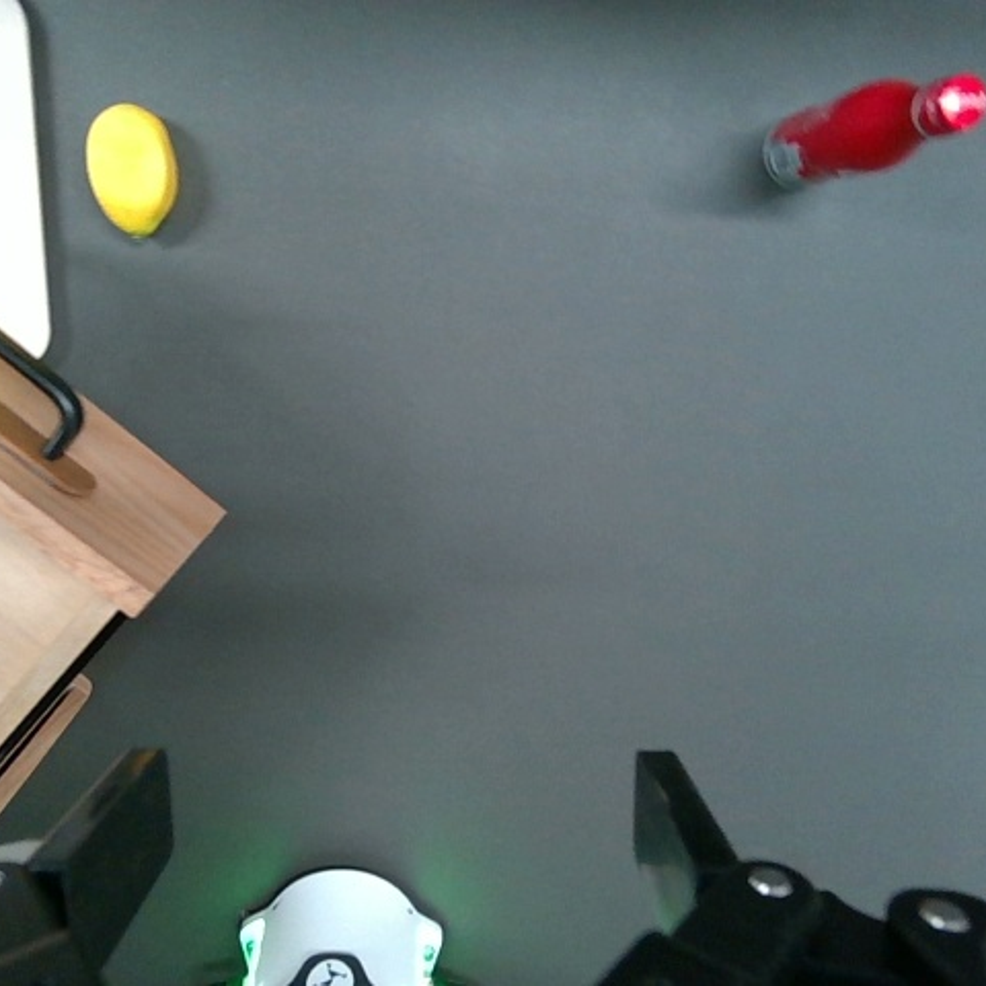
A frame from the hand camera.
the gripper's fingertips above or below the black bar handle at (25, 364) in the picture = below
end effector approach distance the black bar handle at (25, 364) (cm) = 20.6
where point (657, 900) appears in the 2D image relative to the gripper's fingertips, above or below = below
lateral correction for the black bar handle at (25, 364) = left
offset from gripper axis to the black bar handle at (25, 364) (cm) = left by 17.7, up by 8.5
